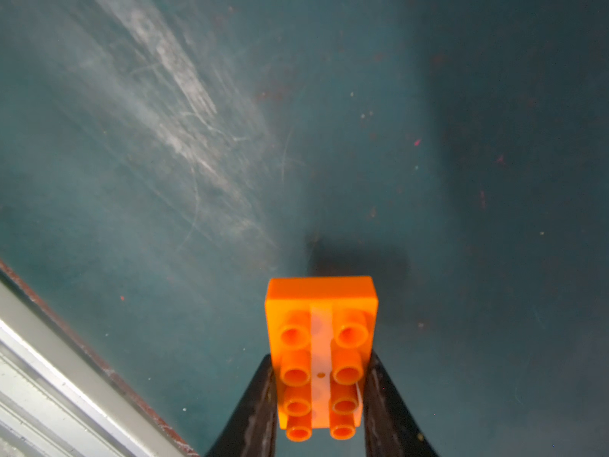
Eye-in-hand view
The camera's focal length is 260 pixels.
### From the camera, how far is point (222, 206) in inches?
3.8 inches

### How far would I have to move to get from point (75, 117) to point (341, 287) in a straight line in inches?
4.0 inches

### Range to point (314, 302) in inches?
2.9 inches

### What's the camera's distance to point (378, 95) in inches?
3.2 inches

### Point (507, 236) — depth in inches?
3.9 inches

